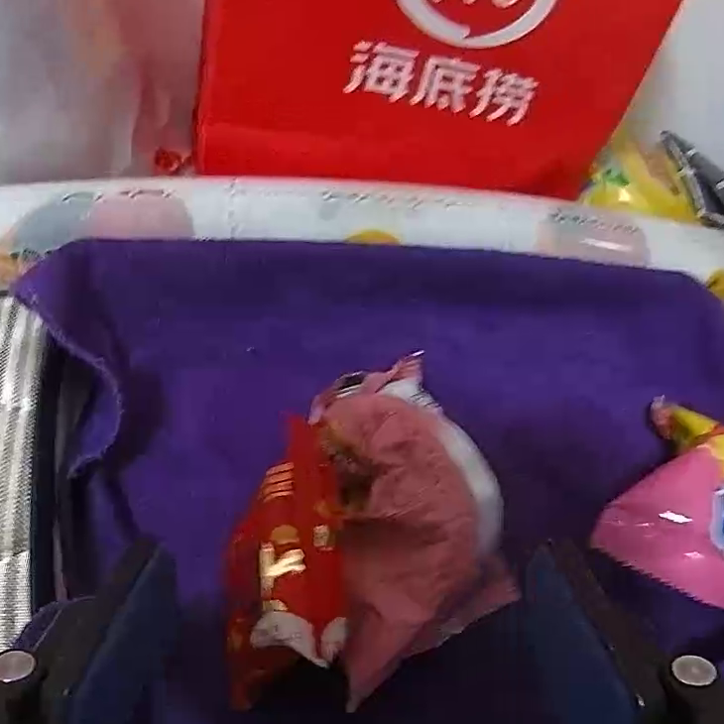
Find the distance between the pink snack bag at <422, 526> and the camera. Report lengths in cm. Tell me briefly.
I'd say 15.1 centimetres.
